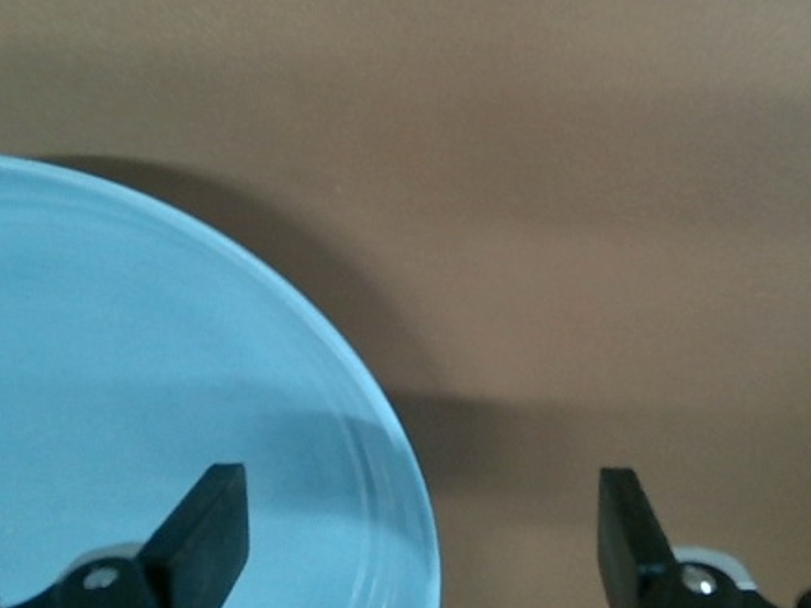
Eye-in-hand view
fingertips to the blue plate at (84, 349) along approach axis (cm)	1.2
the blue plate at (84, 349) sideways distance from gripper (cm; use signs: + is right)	-8.3
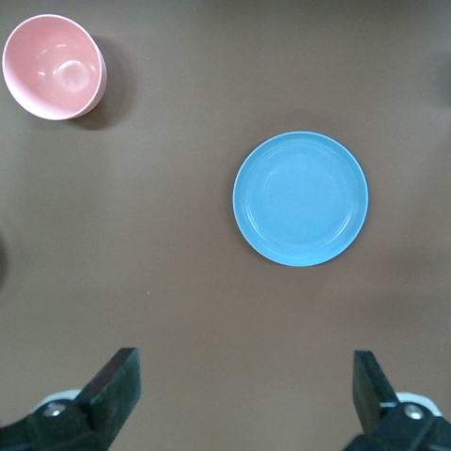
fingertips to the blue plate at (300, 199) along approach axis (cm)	39.6
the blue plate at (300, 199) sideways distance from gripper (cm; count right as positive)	+5.4
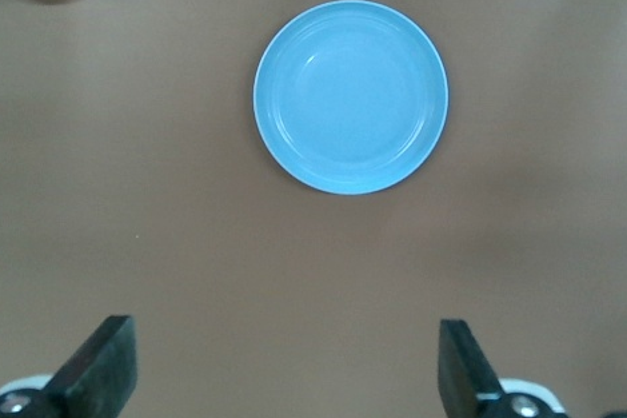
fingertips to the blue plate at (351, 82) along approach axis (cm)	39.0
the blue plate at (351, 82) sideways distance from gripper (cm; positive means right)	+4.1
